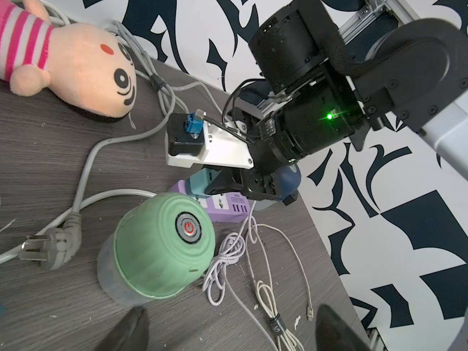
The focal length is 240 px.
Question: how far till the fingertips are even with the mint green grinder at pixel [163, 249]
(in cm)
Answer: 9 cm

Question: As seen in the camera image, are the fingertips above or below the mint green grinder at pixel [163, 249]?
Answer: below

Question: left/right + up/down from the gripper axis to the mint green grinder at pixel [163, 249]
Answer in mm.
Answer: 50 mm to the left; 41 mm down

